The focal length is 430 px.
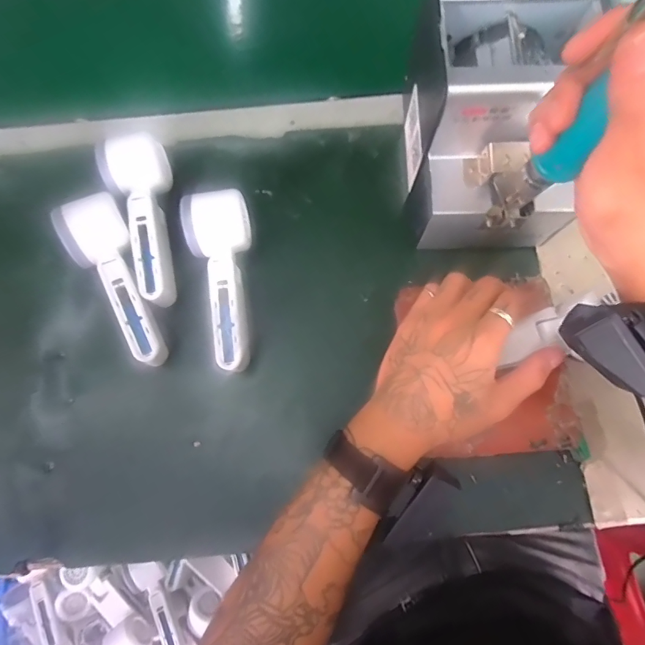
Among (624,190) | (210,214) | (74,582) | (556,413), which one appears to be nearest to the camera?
(624,190)

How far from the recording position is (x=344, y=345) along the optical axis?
1.337 ft

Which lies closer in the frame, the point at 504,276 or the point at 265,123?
the point at 504,276

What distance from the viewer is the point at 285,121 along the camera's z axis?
45.5cm

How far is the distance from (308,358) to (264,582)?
0.187 metres

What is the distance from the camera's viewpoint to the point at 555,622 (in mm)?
416

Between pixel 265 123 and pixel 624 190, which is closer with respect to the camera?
pixel 624 190

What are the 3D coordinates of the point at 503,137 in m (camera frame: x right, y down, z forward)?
(0.145, -0.148, 0.342)

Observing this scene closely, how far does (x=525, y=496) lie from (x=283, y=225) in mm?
333

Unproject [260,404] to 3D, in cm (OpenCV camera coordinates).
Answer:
(-5.9, 7.8, 40.6)

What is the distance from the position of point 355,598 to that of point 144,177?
0.481m

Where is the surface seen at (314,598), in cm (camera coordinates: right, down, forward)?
(-0.5, 18.7, 28.8)

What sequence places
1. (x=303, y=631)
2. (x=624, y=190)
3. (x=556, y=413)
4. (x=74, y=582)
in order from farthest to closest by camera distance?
(x=74, y=582), (x=556, y=413), (x=303, y=631), (x=624, y=190)

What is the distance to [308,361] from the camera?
0.409 metres

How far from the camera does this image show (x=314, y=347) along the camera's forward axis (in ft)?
1.346

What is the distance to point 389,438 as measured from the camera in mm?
305

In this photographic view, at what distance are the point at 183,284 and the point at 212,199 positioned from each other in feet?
0.298

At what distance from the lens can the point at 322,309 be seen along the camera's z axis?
1.357ft

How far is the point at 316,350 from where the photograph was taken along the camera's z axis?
41.0 centimetres

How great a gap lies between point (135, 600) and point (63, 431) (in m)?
0.406

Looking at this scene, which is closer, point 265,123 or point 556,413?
point 556,413

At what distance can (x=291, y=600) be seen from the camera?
0.933ft

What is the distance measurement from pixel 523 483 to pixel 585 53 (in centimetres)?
31.8
